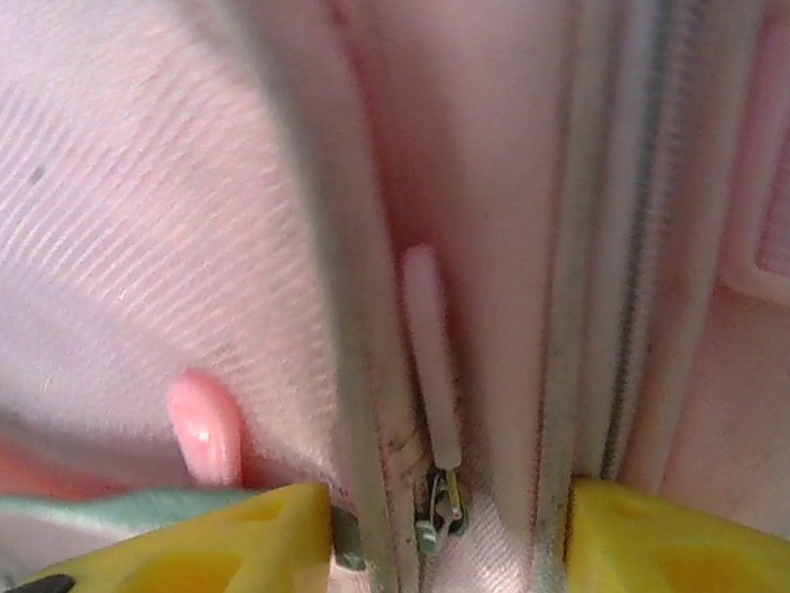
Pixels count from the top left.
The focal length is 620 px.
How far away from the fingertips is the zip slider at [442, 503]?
About 2 mm from the zip slider at [442, 503].
